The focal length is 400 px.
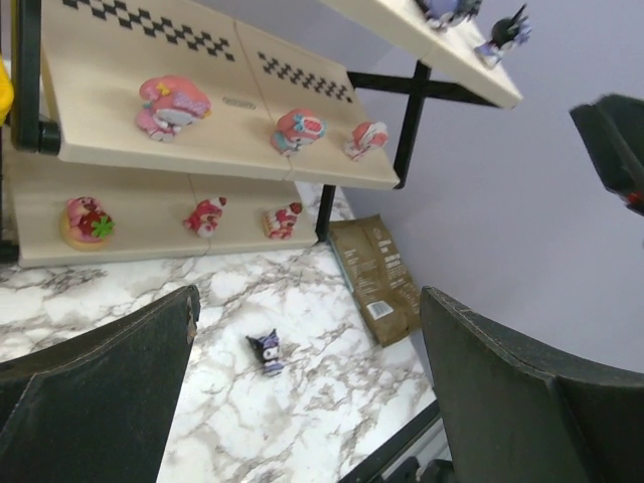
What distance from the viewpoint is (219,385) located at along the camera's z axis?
53.0 centimetres

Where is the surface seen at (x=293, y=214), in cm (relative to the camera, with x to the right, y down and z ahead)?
(-5.2, -5.2, 65.3)

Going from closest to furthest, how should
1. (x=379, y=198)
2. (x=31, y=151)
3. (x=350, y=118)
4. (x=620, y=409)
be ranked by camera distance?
(x=620, y=409), (x=31, y=151), (x=350, y=118), (x=379, y=198)

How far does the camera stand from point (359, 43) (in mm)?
813

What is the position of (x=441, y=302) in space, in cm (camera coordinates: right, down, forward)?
(3.6, 1.7, 12.3)

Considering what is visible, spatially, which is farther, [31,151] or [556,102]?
[556,102]

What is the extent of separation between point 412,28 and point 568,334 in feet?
2.12

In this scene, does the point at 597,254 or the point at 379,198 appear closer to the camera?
the point at 597,254

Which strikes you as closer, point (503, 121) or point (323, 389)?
point (323, 389)

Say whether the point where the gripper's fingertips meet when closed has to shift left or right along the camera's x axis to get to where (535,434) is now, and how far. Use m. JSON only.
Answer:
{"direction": "right", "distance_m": 0.043}

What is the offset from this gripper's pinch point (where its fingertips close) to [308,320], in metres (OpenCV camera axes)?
(-0.022, 0.110, 0.537)

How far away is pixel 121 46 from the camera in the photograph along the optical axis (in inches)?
14.72

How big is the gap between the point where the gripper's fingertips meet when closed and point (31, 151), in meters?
0.27

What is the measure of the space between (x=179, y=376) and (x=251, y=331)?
482 millimetres

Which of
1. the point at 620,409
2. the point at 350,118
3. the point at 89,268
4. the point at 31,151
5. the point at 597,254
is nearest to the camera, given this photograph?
the point at 620,409

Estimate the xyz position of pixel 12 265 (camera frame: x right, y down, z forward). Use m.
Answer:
(-0.347, 0.021, 0.434)

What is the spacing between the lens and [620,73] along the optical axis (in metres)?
0.62

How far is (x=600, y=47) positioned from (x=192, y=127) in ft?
2.18

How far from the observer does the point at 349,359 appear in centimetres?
70.9

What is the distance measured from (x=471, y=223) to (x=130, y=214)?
627 mm

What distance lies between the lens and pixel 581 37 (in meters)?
0.65

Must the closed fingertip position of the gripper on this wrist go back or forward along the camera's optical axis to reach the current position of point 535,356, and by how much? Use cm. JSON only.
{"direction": "back", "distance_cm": 6.9}

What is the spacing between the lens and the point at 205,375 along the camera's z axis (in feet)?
1.72

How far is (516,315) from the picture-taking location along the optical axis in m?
0.77

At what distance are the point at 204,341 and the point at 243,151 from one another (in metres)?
0.28

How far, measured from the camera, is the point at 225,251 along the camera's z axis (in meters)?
0.61

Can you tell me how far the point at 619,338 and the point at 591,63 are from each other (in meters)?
0.46
